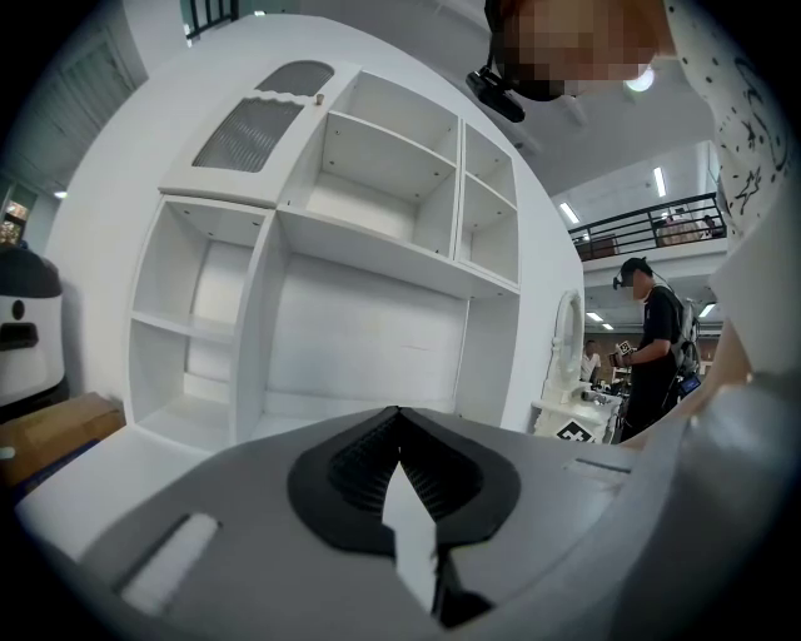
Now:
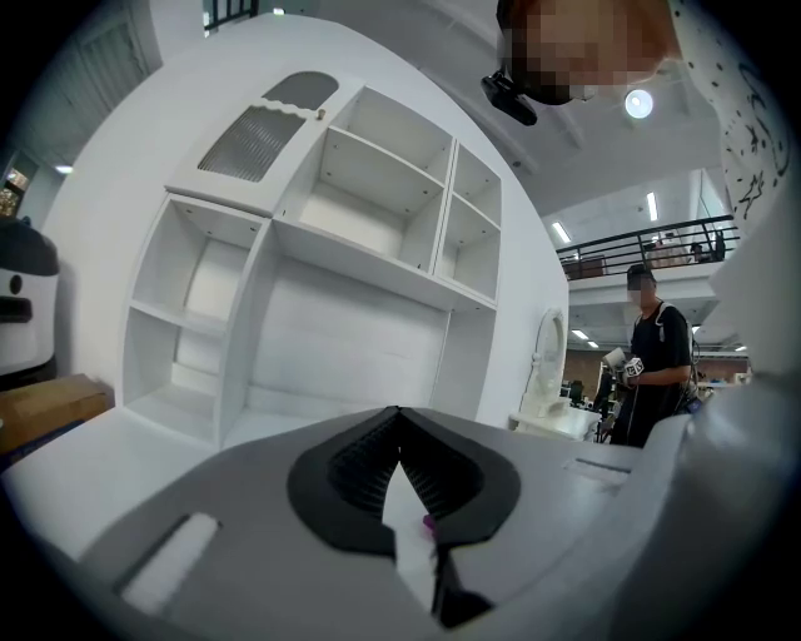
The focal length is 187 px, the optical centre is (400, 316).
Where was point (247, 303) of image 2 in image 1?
[255, 304]
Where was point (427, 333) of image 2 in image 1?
[446, 323]
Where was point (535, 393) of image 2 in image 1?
[556, 379]
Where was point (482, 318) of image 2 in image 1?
[503, 304]
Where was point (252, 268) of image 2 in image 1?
[257, 265]
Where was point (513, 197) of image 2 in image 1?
[524, 176]
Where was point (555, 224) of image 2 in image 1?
[562, 205]
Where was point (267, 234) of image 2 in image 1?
[271, 227]
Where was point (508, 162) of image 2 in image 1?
[512, 143]
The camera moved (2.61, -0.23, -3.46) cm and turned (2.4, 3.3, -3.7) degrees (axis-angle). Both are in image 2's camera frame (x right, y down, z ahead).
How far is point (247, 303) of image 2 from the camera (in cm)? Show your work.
Same point in image 1: (255, 304)
Lens distortion: too large to triangulate
Depth ≈ 32.9 cm
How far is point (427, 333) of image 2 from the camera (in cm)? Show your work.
Same point in image 1: (446, 323)
Lens distortion: small
With the camera's turn undone = (446, 323) rotated by (-2.4, -3.3, 3.7) degrees = (434, 333)
Disparity in x = 434 - 427 = 7 px, too small to triangulate
Depth ≈ 77.5 cm
